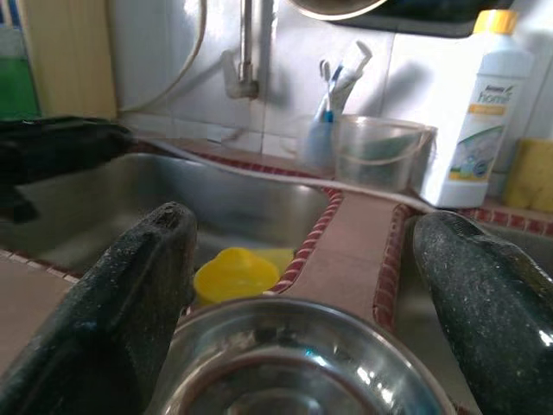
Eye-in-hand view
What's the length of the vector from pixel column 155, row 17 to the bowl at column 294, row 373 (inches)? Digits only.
24.9
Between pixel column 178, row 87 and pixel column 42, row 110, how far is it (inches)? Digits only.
8.6
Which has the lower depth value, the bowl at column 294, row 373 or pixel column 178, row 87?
bowl at column 294, row 373
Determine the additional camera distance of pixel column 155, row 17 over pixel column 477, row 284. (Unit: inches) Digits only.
21.2
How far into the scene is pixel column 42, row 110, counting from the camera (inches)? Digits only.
20.7
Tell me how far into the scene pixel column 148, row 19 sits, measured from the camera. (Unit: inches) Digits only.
24.3
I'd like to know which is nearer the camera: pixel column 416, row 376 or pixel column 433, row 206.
pixel column 416, row 376
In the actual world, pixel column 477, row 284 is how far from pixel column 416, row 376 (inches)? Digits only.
4.7
